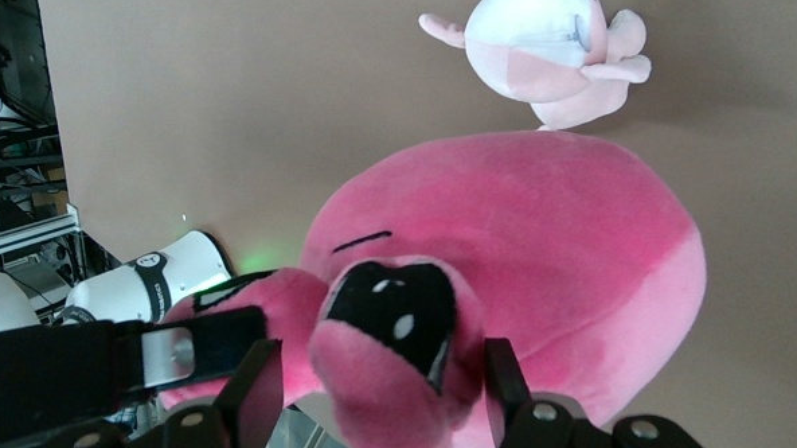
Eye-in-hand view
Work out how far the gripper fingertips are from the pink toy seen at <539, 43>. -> About 255 millimetres straight-line.
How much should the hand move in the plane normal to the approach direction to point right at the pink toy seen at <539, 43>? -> Shift 96 millimetres right and 123 millimetres up.
